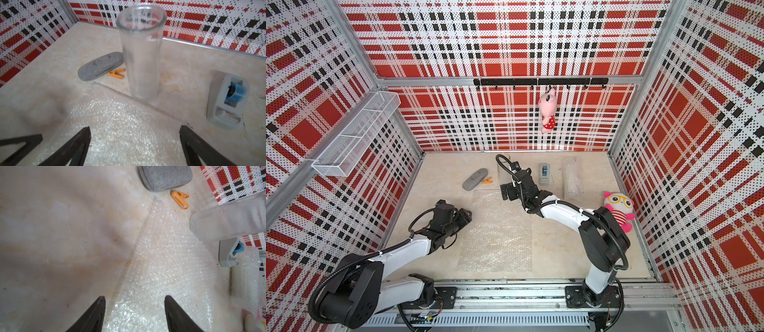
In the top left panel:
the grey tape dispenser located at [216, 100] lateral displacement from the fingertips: Right by 197 millimeters.
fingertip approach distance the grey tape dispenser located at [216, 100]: 119 millimeters.
